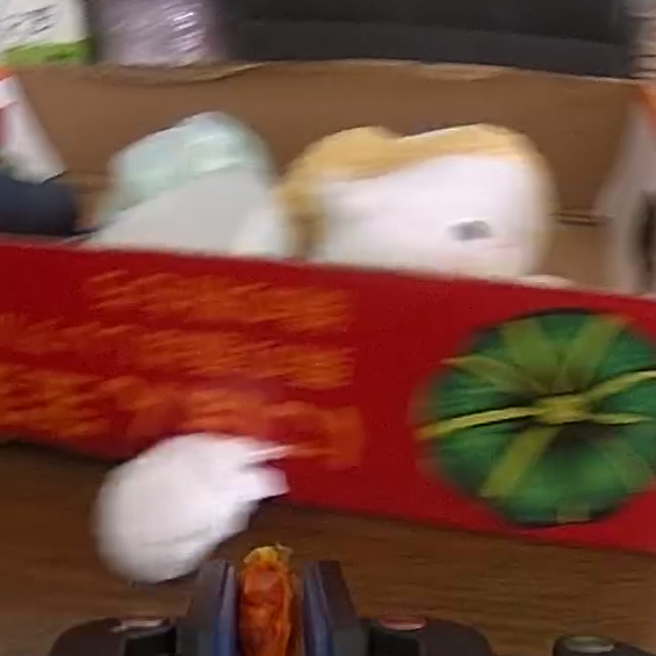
- Suppose the small orange wrapped candy @ column 265, row 614 and the crumpled white wad traded spots. Would the small orange wrapped candy @ column 265, row 614 then be farther from the camera than the crumpled white wad?
= yes
- I want a half-size crop that excludes the crumpled white wad. Which half do I discard, left or right?
= left
- Is the claim 'the crumpled white wad is nearer the camera than the small orange wrapped candy @ column 265, row 614' true?
= no
